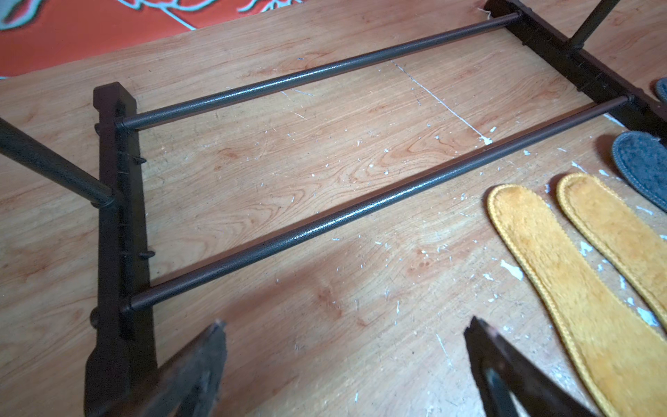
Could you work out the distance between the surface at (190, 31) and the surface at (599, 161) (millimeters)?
570 millimeters
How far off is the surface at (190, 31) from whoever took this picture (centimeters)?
36.0 centimeters
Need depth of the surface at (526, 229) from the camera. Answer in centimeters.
22.0 centimeters
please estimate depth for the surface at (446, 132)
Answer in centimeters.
27.9 centimeters
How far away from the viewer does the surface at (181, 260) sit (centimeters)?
20.8 centimeters
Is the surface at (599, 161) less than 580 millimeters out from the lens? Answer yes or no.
yes
